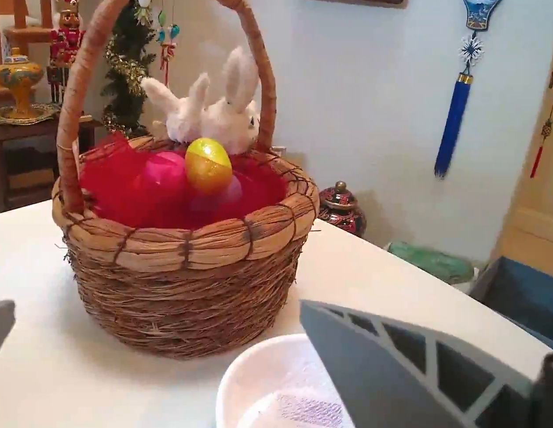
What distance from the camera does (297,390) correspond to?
0.32 meters

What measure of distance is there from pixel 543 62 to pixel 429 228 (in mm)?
643

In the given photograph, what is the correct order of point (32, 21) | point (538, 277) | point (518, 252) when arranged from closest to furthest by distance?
point (32, 21) < point (538, 277) < point (518, 252)

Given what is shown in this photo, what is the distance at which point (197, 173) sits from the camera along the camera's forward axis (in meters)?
0.31

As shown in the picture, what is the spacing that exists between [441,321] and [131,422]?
0.999 ft

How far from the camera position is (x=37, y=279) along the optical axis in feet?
1.29

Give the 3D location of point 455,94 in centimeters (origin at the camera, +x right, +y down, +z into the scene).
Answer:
(57.9, -37.7, 144.0)

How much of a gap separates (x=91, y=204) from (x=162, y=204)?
0.05 m

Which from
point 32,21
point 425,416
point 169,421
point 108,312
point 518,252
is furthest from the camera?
point 518,252

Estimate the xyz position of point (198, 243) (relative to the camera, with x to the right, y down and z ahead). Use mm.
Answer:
(-47, 19, 272)

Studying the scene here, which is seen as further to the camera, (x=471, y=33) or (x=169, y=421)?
(x=471, y=33)

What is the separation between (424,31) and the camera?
141.8 centimetres

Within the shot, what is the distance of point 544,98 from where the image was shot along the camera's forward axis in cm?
132.5

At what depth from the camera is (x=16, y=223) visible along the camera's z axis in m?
0.48

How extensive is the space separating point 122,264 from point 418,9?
1.44 m

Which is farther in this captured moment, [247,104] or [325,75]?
[325,75]

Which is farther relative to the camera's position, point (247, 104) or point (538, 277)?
point (538, 277)

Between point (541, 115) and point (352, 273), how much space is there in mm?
1202

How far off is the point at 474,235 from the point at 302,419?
1.43 metres

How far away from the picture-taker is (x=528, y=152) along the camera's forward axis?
4.602 ft

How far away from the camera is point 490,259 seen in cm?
156.7

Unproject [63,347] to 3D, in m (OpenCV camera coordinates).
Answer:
(-0.168, 0.112, 0.321)

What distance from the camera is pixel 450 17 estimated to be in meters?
1.37
